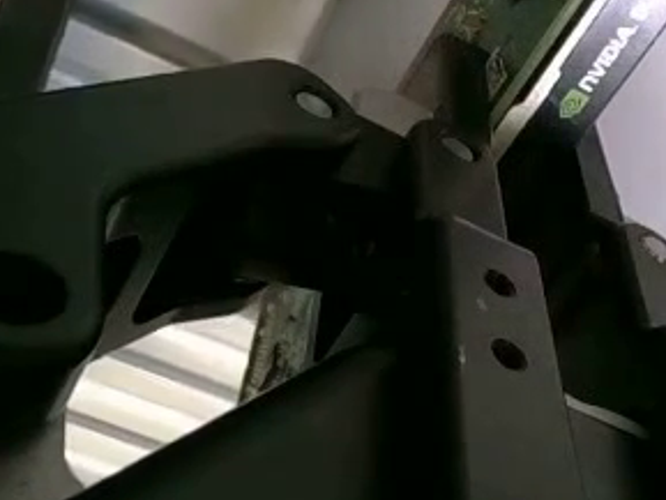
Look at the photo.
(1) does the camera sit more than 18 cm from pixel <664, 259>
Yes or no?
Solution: No.
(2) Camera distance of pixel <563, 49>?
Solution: Somewhere near 12.3 cm.
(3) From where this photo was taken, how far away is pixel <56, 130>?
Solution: It's 8.7 cm away.
